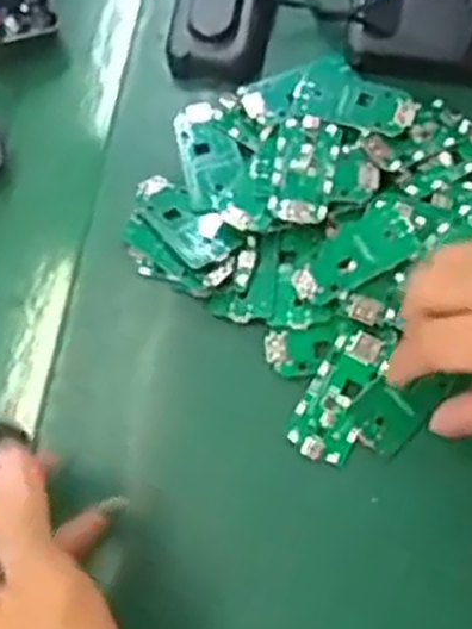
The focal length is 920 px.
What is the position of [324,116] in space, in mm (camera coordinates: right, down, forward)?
(47, -105, 477)

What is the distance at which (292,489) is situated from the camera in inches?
17.38

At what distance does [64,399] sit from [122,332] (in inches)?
1.66

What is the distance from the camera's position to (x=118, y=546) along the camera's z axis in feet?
1.40

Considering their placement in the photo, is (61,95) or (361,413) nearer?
(361,413)

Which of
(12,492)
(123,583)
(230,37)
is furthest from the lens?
(230,37)

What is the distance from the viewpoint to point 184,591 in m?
0.42

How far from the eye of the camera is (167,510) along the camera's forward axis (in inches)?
17.15

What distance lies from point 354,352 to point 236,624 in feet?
0.45

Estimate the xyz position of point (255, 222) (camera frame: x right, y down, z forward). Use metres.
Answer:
(0.010, -0.046, 0.456)

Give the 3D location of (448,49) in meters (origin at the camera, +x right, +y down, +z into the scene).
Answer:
(0.113, -0.141, 0.476)

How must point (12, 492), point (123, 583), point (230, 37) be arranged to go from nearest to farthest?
point (12, 492), point (123, 583), point (230, 37)

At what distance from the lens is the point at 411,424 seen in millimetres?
441

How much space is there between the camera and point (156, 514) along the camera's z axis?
1.426 ft

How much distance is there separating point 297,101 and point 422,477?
0.20 m

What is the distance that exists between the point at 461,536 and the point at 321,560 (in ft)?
0.22

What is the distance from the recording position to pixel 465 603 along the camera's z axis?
426 mm

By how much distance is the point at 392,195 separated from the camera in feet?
1.52

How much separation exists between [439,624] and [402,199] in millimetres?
205

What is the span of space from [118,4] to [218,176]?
0.15 meters

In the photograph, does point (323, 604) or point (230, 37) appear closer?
point (323, 604)

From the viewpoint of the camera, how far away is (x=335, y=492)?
0.44m

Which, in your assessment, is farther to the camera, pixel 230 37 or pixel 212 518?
pixel 230 37
